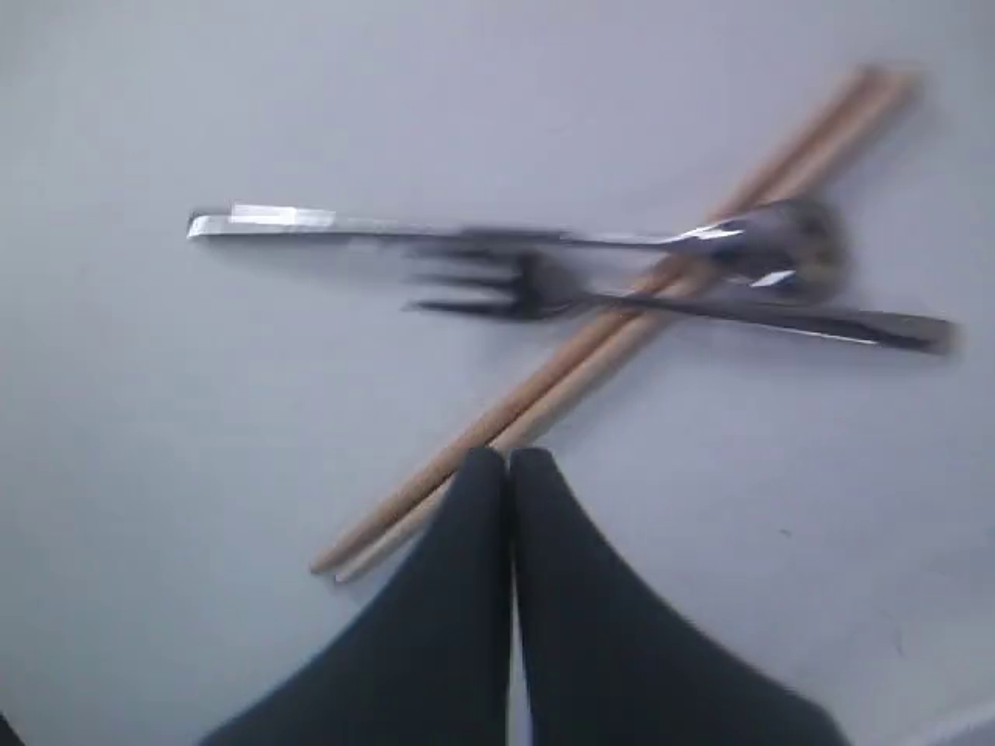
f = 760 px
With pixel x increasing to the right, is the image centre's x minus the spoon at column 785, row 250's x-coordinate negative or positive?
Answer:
negative
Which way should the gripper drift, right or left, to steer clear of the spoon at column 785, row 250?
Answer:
left
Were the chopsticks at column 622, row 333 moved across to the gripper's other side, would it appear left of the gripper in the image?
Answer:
yes
